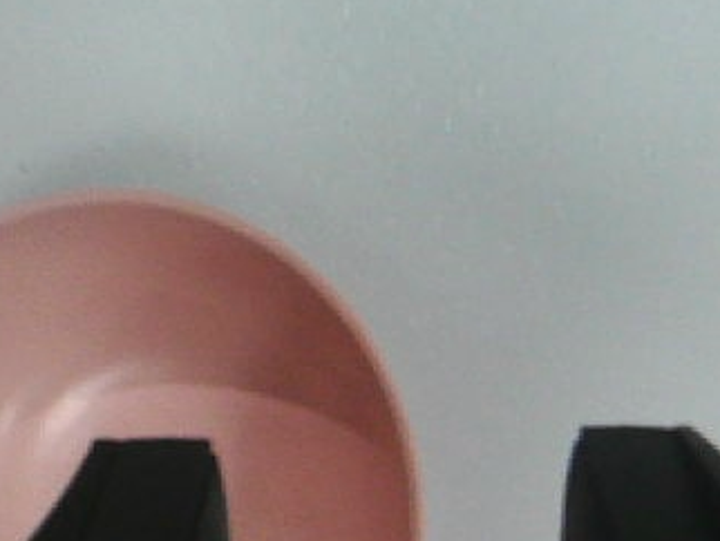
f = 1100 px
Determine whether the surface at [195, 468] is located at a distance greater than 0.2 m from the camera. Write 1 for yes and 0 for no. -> 0
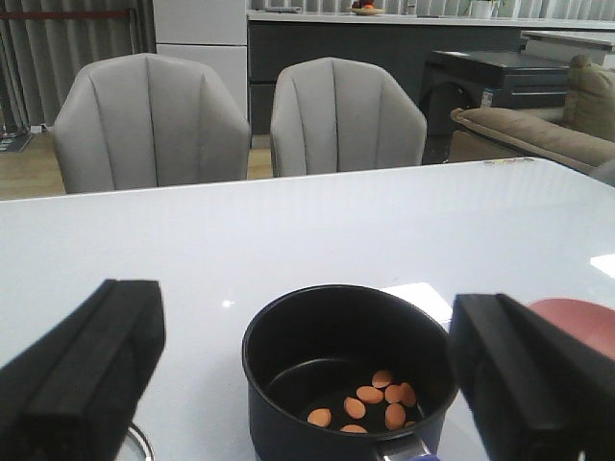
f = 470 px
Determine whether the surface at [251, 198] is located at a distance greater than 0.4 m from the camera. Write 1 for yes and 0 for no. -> 1
